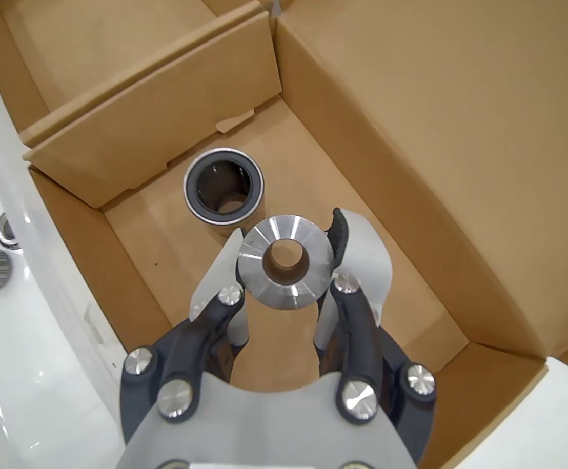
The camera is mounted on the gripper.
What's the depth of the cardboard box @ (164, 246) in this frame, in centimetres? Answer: 21.3 cm.
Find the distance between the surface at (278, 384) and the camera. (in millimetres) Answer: 202 mm.
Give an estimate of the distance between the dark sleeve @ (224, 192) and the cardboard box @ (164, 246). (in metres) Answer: 0.076 m.
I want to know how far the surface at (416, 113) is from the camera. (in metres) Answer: 0.149 m.
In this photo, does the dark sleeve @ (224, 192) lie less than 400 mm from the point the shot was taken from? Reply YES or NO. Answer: YES.
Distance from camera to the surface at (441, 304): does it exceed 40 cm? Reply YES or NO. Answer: NO.
